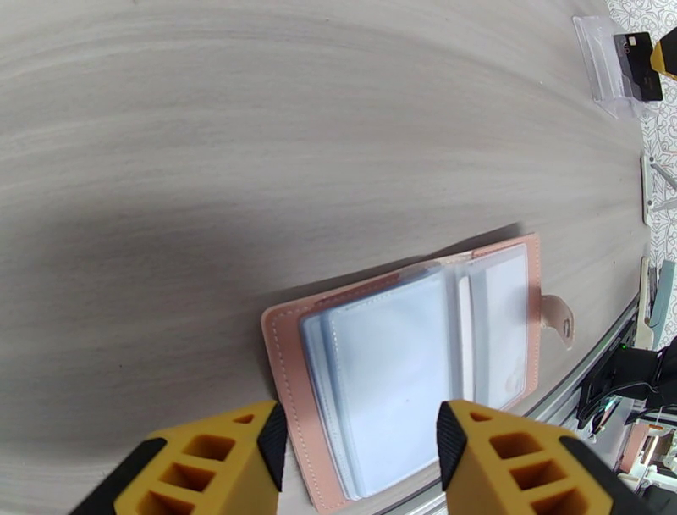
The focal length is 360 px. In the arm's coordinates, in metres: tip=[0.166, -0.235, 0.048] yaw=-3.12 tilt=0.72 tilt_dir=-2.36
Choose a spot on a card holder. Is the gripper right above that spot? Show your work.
Card holder: at (406, 365)
Spot straight below the gripper: (299, 379)
Gap right in the picture ≈ 0.044 m
Gap up in the picture ≈ 0.000 m
Picture right, in the arm's axes = (cos(yaw), sin(yaw)) = (cos(-3.12), sin(-3.12)) = (-1.000, -0.022)
Picture up, in the arm's axes = (-sin(yaw), cos(yaw)) = (0.022, -1.000)
Move = gap right * picture right + gap up * picture up = 0.044 * (-1.000, -0.022) + 0.000 * (0.022, -1.000) = (-0.044, -0.001) m
Target = tip + move = (0.166, -0.235) + (-0.044, -0.001) = (0.122, -0.236) m
Length of the move = sqrt((-0.044)^2 + (-0.001)^2) = 0.044 m
Lined up (within 0.02 m)? 0.044 >= 0.02, so no
